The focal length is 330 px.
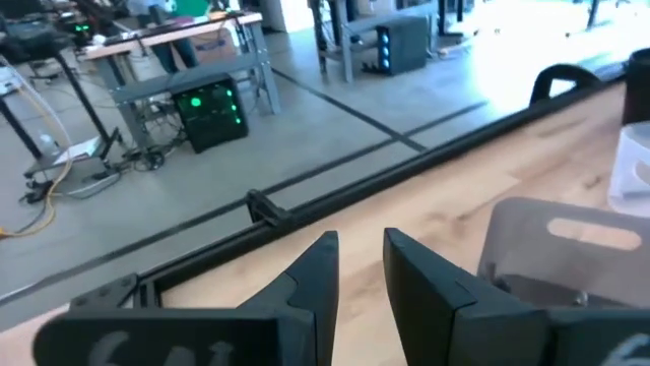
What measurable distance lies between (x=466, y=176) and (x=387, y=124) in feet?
6.934

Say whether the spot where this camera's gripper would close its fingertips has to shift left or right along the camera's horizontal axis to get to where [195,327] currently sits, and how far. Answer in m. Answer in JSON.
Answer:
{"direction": "left", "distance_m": 0.024}

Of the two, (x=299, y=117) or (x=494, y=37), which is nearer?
(x=299, y=117)

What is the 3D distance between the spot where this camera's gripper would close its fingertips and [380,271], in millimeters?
234

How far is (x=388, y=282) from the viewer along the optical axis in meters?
0.096

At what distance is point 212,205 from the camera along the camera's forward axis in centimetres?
198.6

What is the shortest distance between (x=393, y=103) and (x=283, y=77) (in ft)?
5.228

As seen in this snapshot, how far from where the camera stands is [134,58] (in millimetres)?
2770

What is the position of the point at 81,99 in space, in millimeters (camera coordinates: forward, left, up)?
(2568, 1946, 687)

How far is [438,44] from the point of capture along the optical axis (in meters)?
3.663

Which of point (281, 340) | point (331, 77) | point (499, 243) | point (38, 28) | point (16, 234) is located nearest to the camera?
point (281, 340)

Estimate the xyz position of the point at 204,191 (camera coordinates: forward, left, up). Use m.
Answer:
(2.133, 0.802, -0.036)

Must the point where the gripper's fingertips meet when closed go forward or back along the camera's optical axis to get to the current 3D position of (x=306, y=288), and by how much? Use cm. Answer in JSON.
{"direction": "back", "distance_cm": 4.3}

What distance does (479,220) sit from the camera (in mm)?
369

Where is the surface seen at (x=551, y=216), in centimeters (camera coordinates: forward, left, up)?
(29.2, -20.1, -2.7)

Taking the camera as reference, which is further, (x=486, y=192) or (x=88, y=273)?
(x=88, y=273)

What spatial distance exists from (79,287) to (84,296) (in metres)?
1.634

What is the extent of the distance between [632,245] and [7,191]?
11.695 feet

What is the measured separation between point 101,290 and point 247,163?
81.44 inches

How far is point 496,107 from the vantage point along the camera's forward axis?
2.430 m

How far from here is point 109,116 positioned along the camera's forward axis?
3.152m

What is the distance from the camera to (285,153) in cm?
237.4

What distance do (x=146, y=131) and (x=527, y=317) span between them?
125.11 inches

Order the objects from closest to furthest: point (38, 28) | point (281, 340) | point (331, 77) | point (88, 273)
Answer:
point (281, 340)
point (88, 273)
point (38, 28)
point (331, 77)

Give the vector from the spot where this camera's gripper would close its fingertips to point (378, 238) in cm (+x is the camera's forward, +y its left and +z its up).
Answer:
(25.9, -4.6, -3.9)

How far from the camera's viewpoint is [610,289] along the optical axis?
0.278 meters

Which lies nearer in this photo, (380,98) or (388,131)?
(388,131)
